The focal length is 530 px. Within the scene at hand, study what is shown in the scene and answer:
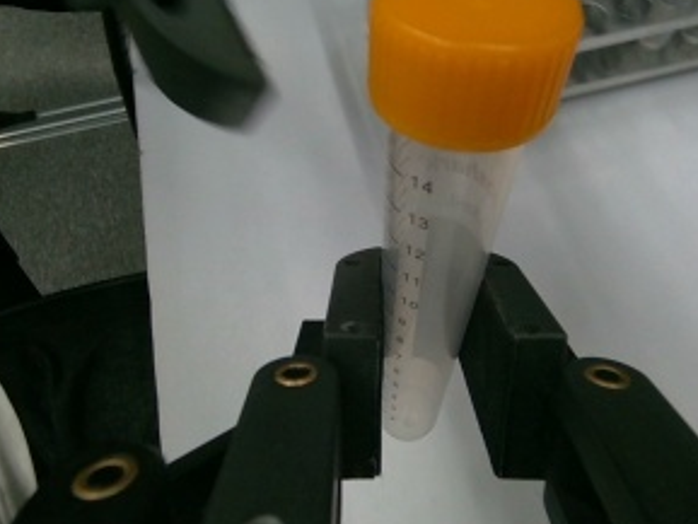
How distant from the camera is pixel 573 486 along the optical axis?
67 mm

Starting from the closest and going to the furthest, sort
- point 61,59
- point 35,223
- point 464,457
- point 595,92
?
point 464,457 < point 595,92 < point 35,223 < point 61,59

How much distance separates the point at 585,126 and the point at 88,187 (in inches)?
42.69

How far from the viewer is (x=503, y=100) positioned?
45mm

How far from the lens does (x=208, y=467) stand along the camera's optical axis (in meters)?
0.067

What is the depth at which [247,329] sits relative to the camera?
227mm

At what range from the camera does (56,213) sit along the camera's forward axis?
1.089 meters

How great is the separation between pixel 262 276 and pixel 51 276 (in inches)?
37.28

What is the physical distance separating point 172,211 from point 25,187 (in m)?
1.062

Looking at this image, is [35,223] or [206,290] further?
[35,223]

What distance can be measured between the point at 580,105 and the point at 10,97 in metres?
1.395

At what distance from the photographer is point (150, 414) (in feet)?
1.063

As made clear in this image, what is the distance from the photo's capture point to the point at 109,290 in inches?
16.34

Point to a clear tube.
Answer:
[438, 288]

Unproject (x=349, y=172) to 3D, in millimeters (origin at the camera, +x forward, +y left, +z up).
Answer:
(261, 0, 44)

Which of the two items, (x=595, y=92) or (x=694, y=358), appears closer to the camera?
(x=694, y=358)

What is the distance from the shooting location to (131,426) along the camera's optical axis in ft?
1.051

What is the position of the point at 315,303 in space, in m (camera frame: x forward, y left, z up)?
(0.229, 0.015, -0.018)
